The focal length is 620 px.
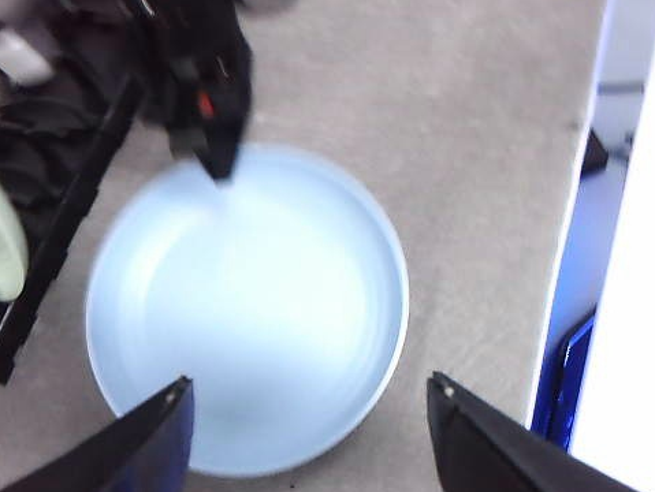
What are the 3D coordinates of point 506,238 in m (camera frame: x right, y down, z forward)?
(0.109, -0.004, 0.384)

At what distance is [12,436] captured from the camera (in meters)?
0.412

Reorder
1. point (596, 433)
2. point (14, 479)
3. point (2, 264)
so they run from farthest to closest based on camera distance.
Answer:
point (2, 264) → point (14, 479) → point (596, 433)

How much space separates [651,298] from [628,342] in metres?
0.029

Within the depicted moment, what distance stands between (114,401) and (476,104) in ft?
0.978

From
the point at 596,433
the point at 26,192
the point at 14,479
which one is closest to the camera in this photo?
the point at 596,433

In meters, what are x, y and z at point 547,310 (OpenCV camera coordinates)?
(0.127, 0.038, 0.363)

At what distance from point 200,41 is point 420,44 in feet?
0.641

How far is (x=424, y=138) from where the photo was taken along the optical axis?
0.423m

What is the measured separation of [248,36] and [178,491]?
43.8cm

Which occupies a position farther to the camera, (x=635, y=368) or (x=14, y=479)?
(x=14, y=479)

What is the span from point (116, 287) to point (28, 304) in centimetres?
9.3

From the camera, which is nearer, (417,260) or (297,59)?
(417,260)

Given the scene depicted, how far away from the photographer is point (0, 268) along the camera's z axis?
426 mm

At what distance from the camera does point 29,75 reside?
481 millimetres

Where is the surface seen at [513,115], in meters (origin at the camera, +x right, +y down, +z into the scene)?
(0.122, -0.085, 0.415)

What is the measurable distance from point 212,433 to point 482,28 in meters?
0.328

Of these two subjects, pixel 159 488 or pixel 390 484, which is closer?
pixel 159 488

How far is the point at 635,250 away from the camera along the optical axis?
0.367 m

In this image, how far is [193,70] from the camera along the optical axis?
1.053ft

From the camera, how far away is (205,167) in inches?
14.36

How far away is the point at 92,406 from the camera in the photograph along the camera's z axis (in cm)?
40.5

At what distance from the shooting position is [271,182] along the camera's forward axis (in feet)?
1.295
